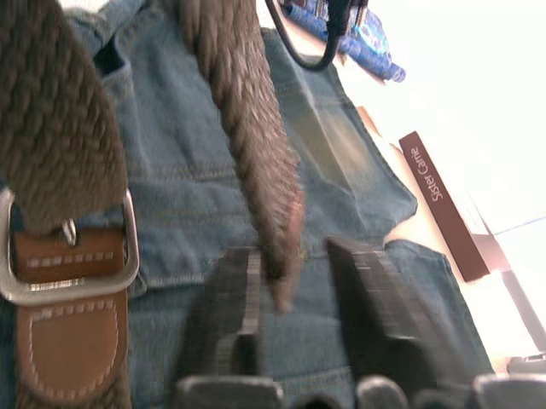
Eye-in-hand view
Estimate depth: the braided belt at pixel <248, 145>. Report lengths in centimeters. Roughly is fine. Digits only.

8

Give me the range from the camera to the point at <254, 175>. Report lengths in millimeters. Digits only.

86

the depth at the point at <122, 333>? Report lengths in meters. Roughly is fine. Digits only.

0.12

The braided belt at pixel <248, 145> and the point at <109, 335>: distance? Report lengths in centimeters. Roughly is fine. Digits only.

9

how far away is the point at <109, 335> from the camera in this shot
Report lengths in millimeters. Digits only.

119

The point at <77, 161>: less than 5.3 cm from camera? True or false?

False.

